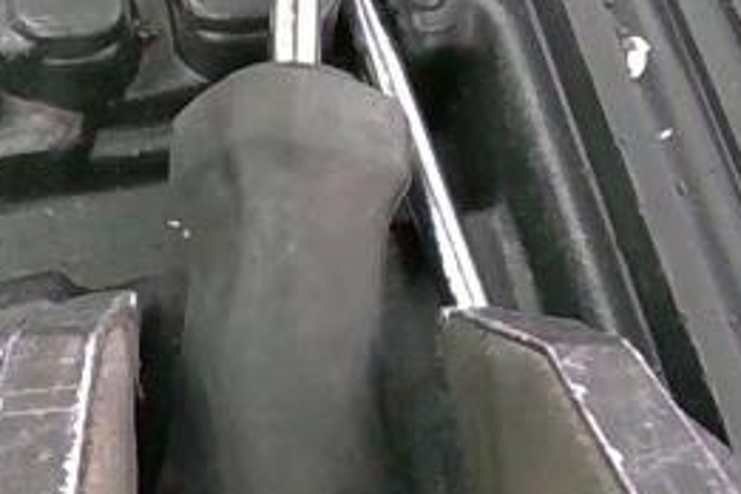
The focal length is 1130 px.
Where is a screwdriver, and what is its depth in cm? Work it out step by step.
Location: (282, 268)
Edges: (172, 167), (408, 162)
Size in the image = √((408 − 172)² + (167 − 162)²) = 236 px
Physical size ≈ 2.0 cm
Depth = focal length × physical size / size in the image = 1130 × 2.0 / 236 = 9.6 cm
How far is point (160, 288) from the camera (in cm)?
10.1
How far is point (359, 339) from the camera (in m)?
0.091
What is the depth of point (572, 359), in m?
0.078
